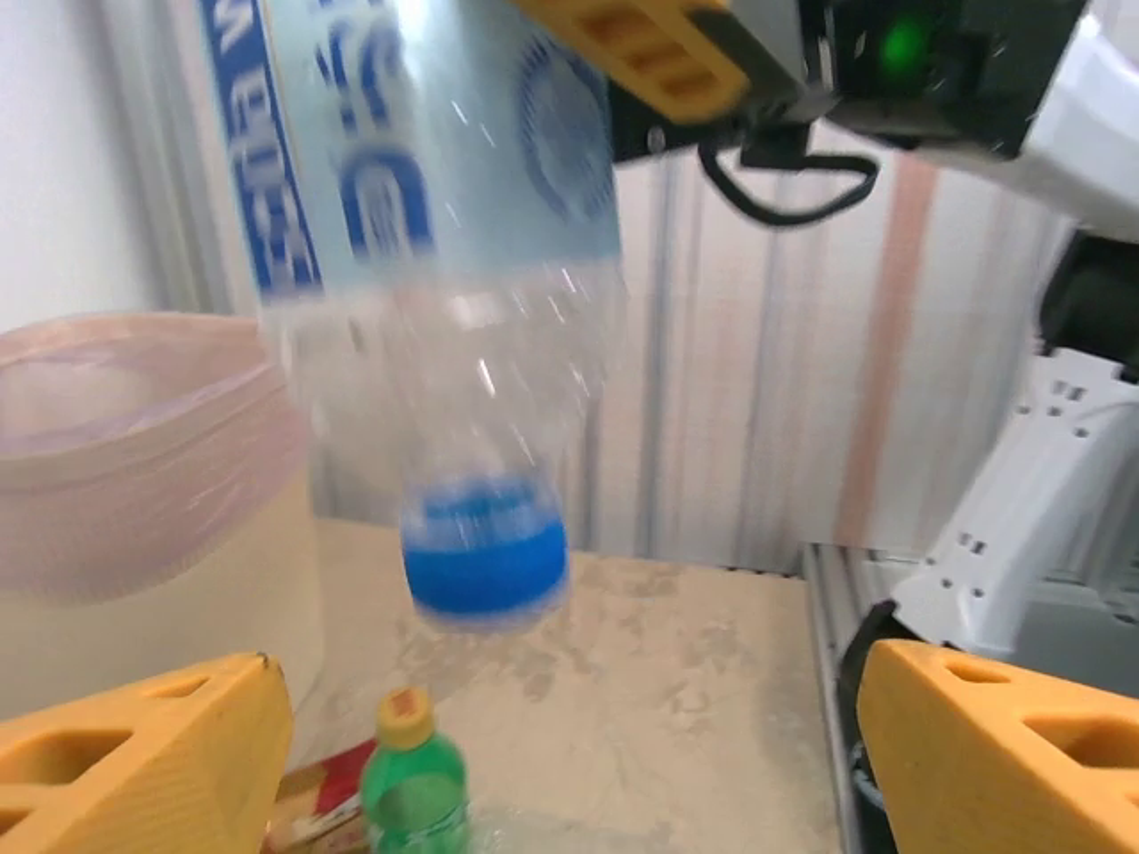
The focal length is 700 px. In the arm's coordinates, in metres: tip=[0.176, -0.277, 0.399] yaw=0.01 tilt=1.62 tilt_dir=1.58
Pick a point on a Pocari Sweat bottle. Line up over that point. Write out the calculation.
Pocari Sweat bottle: at (433, 232)
Going straight down, the gripper lands: below the image
Gap right in the image ≈ -0.019 m
Gap up in the image ≈ 0.032 m
Image right, in the arm's axes = (cos(yaw), sin(yaw)) = (cos(0.01), sin(0.01)) = (1.000, 0.010)
Image up, in the arm's axes = (-sin(yaw), cos(yaw)) = (-0.010, 1.000)
Move = gap right × image right + gap up × image up = -0.019 × (1.000, 0.010) + 0.032 × (-0.010, 1.000) = (-0.019, 0.032) m
Target = tip + move = (0.176, -0.277) + (-0.019, 0.032) = (0.157, -0.245) m
Distance to move = √((-0.019)² + 0.032²) = 0.037 m
Lined up already (within 0.02 m)? 0.037 ≥ 0.02, so no
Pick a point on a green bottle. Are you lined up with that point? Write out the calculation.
Green bottle: at (413, 783)
Going straight down, the gripper lands: below the image
Gap right in the image ≈ -0.090 m
Gap up in the image ≈ 0.199 m
Image right, in the arm's axes = (cos(yaw), sin(yaw)) = (cos(0.01), sin(0.01)) = (1.000, 0.010)
Image up, in the arm's axes = (-sin(yaw), cos(yaw)) = (-0.010, 1.000)
Move = gap right × image right + gap up × image up = -0.090 × (1.000, 0.010) + 0.199 × (-0.010, 1.000) = (-0.092, 0.198) m
Target = tip + move = (0.176, -0.277) + (-0.092, 0.198) = (0.084, -0.079) m
Distance to move = √((-0.092)² + 0.198²) = 0.218 m
Lined up (within 0.02 m)? 0.218 ≥ 0.02, so no
